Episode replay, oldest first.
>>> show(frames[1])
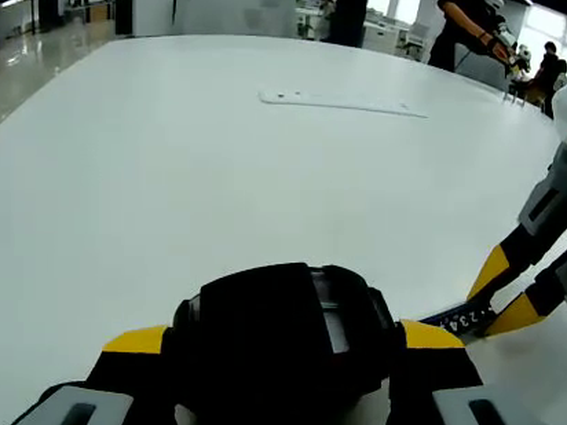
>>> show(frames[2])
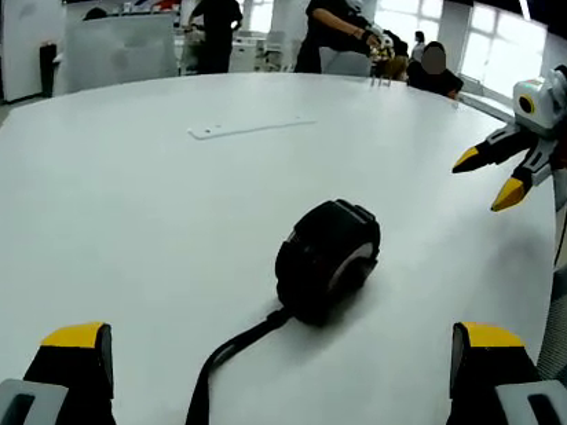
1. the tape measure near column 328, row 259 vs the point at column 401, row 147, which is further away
The point at column 401, row 147.
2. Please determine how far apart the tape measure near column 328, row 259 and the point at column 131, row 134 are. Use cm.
47cm.
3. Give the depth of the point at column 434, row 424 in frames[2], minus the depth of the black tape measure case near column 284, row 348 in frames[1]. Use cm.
8cm.
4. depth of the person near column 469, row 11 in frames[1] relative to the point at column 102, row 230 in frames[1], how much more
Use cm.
70cm.
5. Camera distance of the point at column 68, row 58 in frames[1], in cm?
291cm.
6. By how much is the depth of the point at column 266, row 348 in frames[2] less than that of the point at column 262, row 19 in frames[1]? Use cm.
65cm.
